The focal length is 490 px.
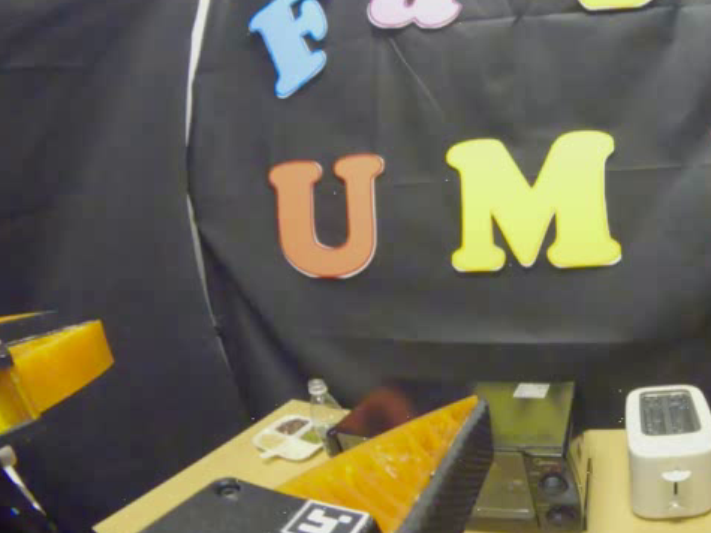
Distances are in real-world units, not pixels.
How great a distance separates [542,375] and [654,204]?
1.504 ft

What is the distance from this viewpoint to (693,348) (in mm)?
744

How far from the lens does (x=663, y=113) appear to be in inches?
28.85

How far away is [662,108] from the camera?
28.86 inches

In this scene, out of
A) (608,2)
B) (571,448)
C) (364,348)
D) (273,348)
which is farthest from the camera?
(273,348)

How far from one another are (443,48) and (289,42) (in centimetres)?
44.4

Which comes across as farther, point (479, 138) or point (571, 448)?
point (479, 138)

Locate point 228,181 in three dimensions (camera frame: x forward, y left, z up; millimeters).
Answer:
(1290, 371, 239)

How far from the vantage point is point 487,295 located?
96.9 centimetres

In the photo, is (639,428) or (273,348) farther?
(273,348)

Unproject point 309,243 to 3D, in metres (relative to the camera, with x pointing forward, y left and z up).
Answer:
(1.180, 0.116, 0.060)

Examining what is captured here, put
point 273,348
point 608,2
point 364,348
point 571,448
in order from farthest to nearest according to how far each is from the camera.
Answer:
point 273,348 > point 364,348 > point 608,2 > point 571,448

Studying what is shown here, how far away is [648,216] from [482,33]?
0.58 m

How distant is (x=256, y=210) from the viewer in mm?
1250

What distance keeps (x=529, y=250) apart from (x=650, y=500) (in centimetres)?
59.2

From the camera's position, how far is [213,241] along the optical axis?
133.5 cm

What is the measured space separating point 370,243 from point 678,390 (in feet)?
2.37

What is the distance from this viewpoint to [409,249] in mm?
1045

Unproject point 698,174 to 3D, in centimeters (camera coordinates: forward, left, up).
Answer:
(70.4, -62.1, 19.3)

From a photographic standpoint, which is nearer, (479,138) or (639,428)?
(639,428)

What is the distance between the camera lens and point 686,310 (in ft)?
2.42

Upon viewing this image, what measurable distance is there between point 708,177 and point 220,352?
1.36 meters

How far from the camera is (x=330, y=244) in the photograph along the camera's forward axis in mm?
1152
